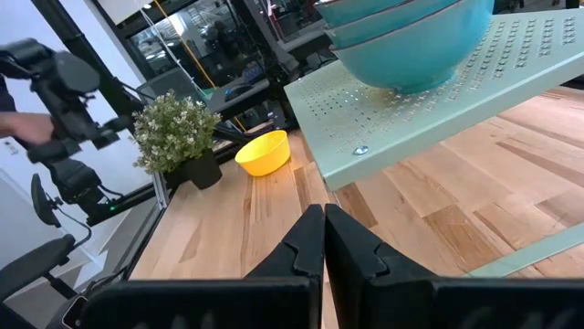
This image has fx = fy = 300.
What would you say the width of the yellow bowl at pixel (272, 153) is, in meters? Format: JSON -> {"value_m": 0.10}
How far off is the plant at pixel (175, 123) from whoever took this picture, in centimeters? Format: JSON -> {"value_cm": 59}
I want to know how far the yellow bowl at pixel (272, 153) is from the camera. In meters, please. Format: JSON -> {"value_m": 0.58}
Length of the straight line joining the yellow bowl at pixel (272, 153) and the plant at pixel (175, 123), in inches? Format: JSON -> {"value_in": 8}
